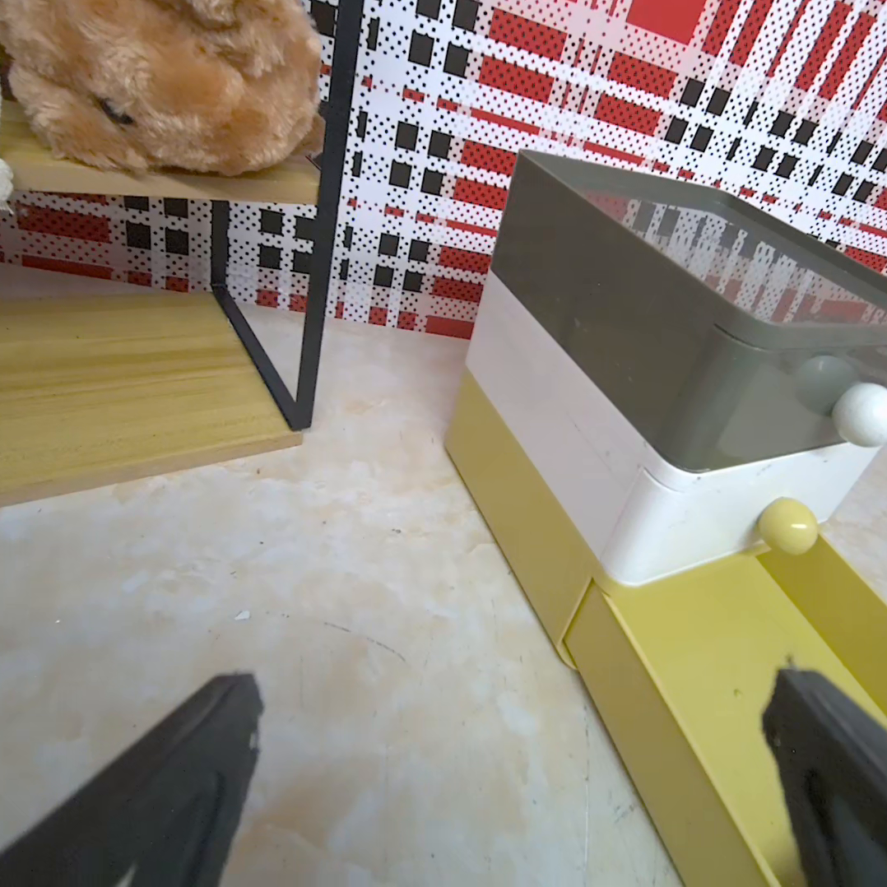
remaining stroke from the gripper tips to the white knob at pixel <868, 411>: 16.0cm
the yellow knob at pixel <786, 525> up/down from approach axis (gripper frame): down: 10.4cm
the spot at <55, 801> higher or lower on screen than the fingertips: lower
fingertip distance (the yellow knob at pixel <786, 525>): 24.5cm
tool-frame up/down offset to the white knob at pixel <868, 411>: down: 3.6cm
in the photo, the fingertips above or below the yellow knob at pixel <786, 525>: below
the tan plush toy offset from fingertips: left: 13.1cm, up: 10.5cm and forward: 17.5cm
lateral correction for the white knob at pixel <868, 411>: right
